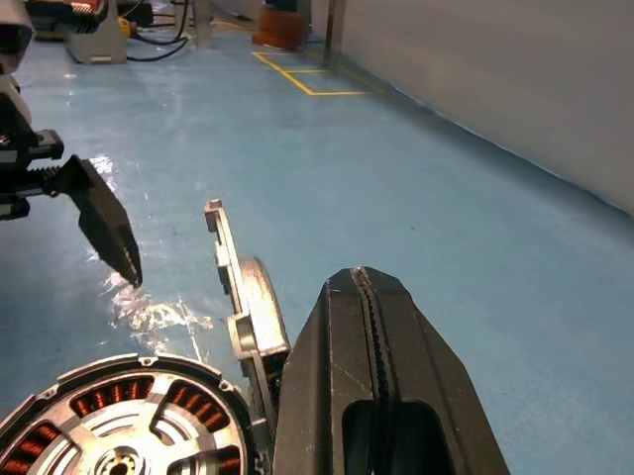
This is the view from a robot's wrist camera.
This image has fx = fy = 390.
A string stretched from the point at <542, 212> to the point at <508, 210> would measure 4 cm.
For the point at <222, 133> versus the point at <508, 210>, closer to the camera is the point at <508, 210>.
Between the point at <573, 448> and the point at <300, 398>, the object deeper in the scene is the point at <573, 448>.
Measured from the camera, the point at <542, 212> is 40 cm away.
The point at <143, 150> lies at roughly 41 cm from the camera.
